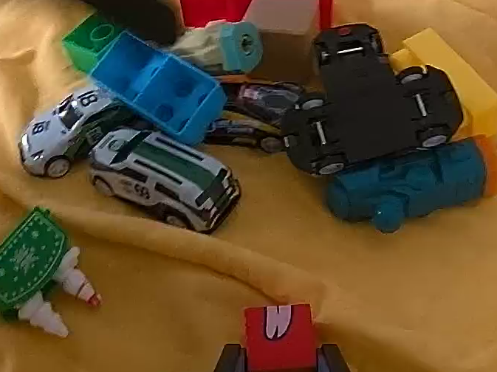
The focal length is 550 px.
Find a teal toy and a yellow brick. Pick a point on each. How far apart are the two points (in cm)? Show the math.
Teal toy: at (408, 183), depth ~ 18.9 cm
Yellow brick: at (456, 79), depth ~ 20.6 cm
Offset in the image plane ~ 5.0 cm
Depth offset = 20.6 - 18.9 = 1.7 cm
Total distance = sqrt(offset in the image plane**2 + depth offset**2) = sqrt(5.0**2 + 1.7**2) = 5.3 cm
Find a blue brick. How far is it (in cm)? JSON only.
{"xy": [160, 87], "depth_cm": 19.3}
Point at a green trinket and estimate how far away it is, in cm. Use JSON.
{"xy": [20, 267], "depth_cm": 17.6}
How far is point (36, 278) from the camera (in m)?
0.177
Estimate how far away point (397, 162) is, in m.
0.191
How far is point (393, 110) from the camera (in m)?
0.192
